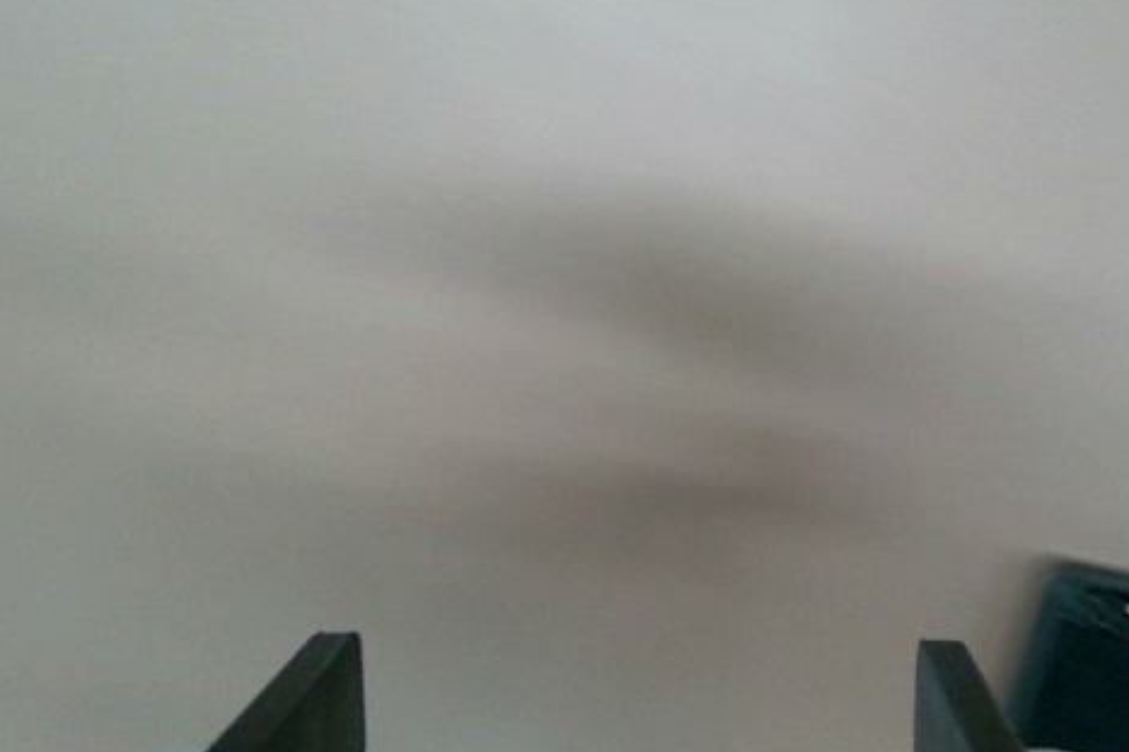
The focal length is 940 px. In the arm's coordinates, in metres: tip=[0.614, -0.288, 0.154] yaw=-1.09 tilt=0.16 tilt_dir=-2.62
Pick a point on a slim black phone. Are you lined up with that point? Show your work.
Slim black phone: at (1120, 668)
Spot straight below the gripper: (668, 364)
Gap right in the picture ~ 0.160 m
Gap up in the picture ~ -0.113 m
Picture right, in the arm's axes = (cos(yaw), sin(yaw)) = (cos(-1.09), sin(-1.09)) = (0.462, -0.887)
Picture up, in the arm's axes = (-sin(yaw), cos(yaw)) = (0.887, 0.462)
Move = gap right * picture right + gap up * picture up = 0.160 * (0.462, -0.887) + (-0.113) * (0.887, 0.462) = (-0.026, -0.194) m
New position = tip + move = (0.614, -0.288) + (-0.026, -0.194) = (0.588, -0.482) m
Length of the move = sqrt((-0.026)**2 + (-0.194)**2) = 0.196 m
Lined up (within 0.02 m)? 0.196 >= 0.02, so no
